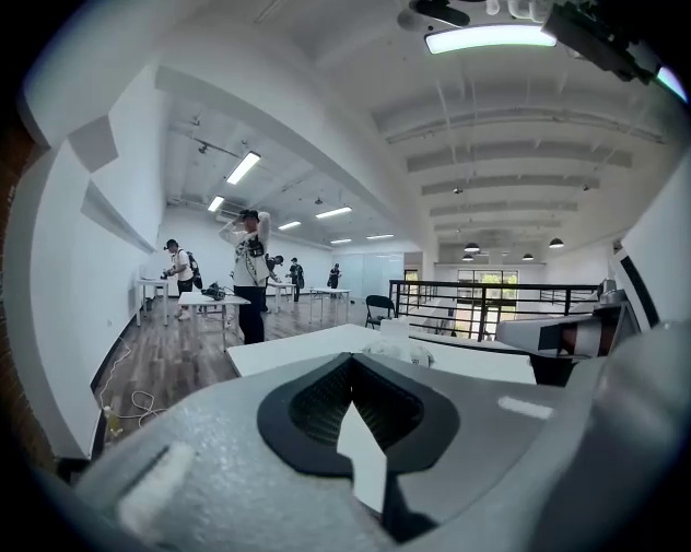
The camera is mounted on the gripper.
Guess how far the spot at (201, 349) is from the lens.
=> 1.55 m.
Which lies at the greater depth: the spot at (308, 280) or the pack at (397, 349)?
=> The spot at (308, 280).
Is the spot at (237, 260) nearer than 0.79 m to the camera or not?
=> Nope.
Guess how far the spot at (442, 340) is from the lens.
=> 2.20 m.
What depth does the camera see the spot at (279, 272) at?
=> 5.46 m.
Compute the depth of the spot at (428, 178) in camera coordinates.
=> 3.49 m.
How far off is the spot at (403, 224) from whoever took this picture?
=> 3.05 m.
